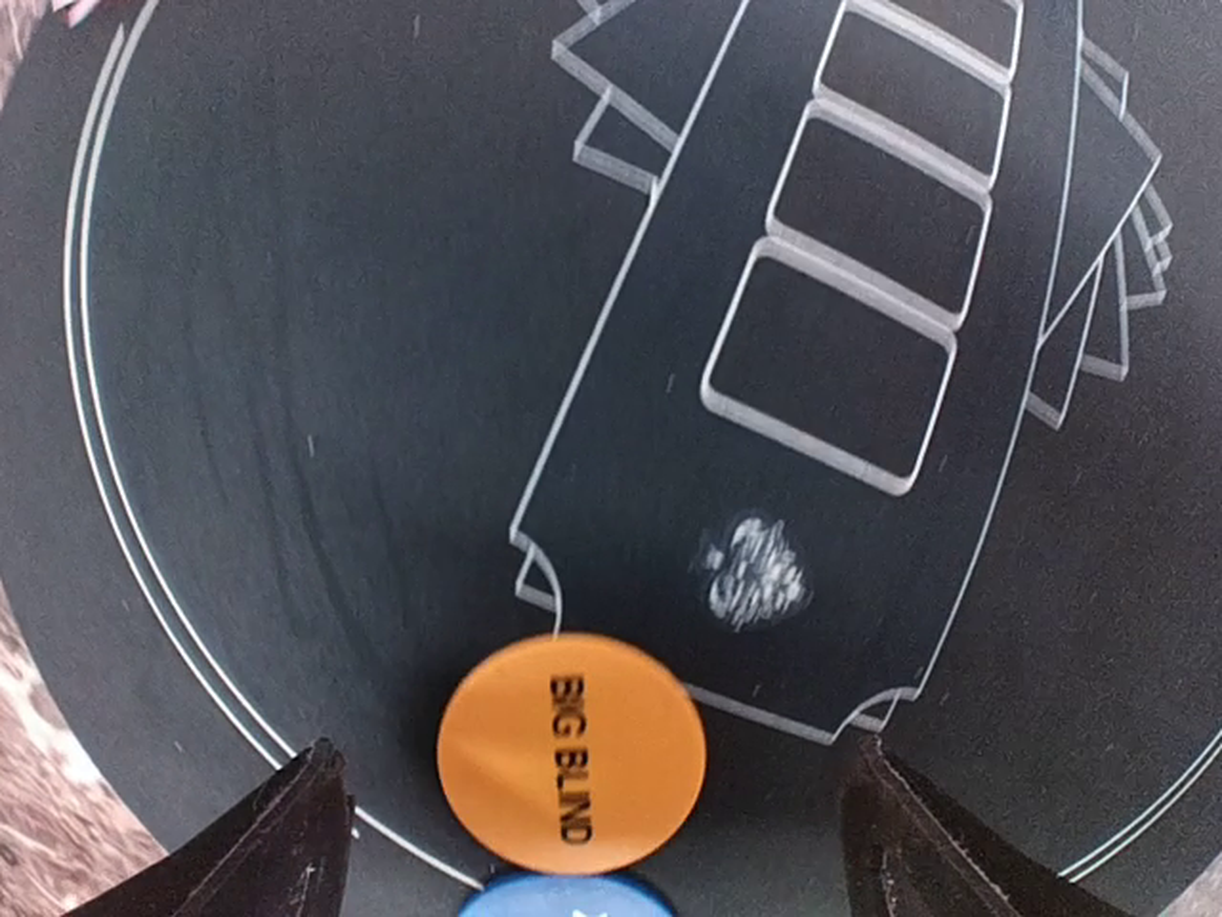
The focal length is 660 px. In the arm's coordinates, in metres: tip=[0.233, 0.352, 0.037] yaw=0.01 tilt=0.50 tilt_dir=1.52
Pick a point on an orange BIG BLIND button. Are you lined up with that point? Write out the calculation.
Orange BIG BLIND button: pixel (569, 744)
Spot straight below the gripper: (593, 755)
Error right in the image ≈ -0.004 m
Error up in the image ≈ 0.002 m
Image right, in the arm's axes = (cos(yaw), sin(yaw)) = (cos(0.01), sin(0.01)) = (1.000, 0.010)
Image up, in the arm's axes = (-sin(yaw), cos(yaw)) = (-0.010, 1.000)
Move = error right * image right + error up * image up = -0.004 * (1.000, 0.010) + 0.002 * (-0.010, 1.000) = (-0.004, 0.002) m
New position = tip + move = (0.233, 0.352) + (-0.004, 0.002) = (0.229, 0.354) m
Distance to move = sqrt((-0.004)^2 + 0.002^2) = 0.004 m
Lined up (within 0.02 m)? 0.004 < 0.02, so yes
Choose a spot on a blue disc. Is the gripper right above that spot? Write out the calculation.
Blue disc: pixel (510, 889)
Spot straight below the gripper: (593, 755)
Error right in the image ≈ -0.016 m
Error up in the image ≈ -0.032 m
Image right, in the arm's axes = (cos(yaw), sin(yaw)) = (cos(0.01), sin(0.01)) = (1.000, 0.010)
Image up, in the arm's axes = (-sin(yaw), cos(yaw)) = (-0.010, 1.000)
Move = error right * image right + error up * image up = -0.016 * (1.000, 0.010) + (-0.032) * (-0.010, 1.000) = (-0.016, -0.032) m
New position = tip + move = (0.233, 0.352) + (-0.016, -0.032) = (0.217, 0.320) m
Distance to move = sqrt((-0.016)^2 + (-0.032)^2) = 0.036 m
Lined up (within 0.02 m)? 0.036 >= 0.02, so no
